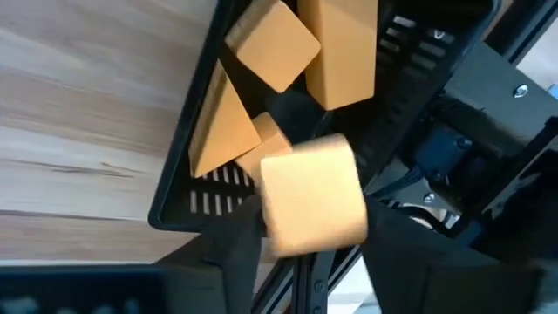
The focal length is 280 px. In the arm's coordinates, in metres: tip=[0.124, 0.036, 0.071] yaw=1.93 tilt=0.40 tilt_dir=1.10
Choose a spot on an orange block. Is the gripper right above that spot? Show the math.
Orange block: at (311, 196)
Spot straight below the gripper: (272, 124)
Offset right in the picture ≈ -0.004 m
Offset up in the picture ≈ 0.017 m (measured in the arm's xy plane; from this camera angle, the point appears below the landing spot)
Picture right, in the arm's axes = (cos(yaw), sin(yaw)) = (cos(1.93), sin(1.93)) = (-0.352, 0.936)
Picture up, in the arm's axes = (-sin(yaw), cos(yaw)) = (-0.936, -0.352)
Move = offset right × picture right + offset up × picture up = -0.004 × (-0.352, 0.936) + 0.017 × (-0.936, -0.352) = (-0.015, -0.010) m
Target = tip + move = (0.124, 0.036) + (-0.015, -0.010) = (0.109, 0.026) m
Length of the move = √((-0.015)² + (-0.010)²) = 0.018 m
Lined up (within 0.02 m)? 0.018 < 0.02, so yes
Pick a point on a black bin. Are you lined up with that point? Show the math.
Black bin: at (188, 196)
Spot straight below the gripper: (272, 124)
Offset right in the picture ≈ -0.051 m
Offset up in the picture ≈ -0.025 m
Picture right, in the arm's axes = (cos(yaw), sin(yaw)) = (cos(1.93), sin(1.93)) = (-0.352, 0.936)
Picture up, in the arm's axes = (-sin(yaw), cos(yaw)) = (-0.936, -0.352)
Move = offset right × picture right + offset up × picture up = -0.051 × (-0.352, 0.936) + (-0.025) × (-0.936, -0.352) = (0.041, -0.039) m
Target = tip + move = (0.124, 0.036) + (0.041, -0.039) = (0.165, -0.003) m
Length of the move = √(0.041² + (-0.039)²) = 0.057 m
Lined up (within 0.02 m)? 0.057 ≥ 0.02, so no
